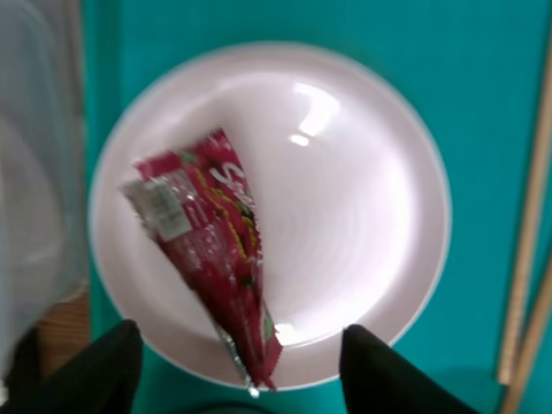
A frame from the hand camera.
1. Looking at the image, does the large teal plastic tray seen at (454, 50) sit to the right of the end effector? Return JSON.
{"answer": true}
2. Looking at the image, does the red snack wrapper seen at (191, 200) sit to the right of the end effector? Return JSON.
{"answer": false}
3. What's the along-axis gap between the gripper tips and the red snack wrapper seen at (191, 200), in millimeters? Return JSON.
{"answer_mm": 104}
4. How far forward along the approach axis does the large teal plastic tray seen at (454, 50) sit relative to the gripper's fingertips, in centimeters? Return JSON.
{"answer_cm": 13.5}
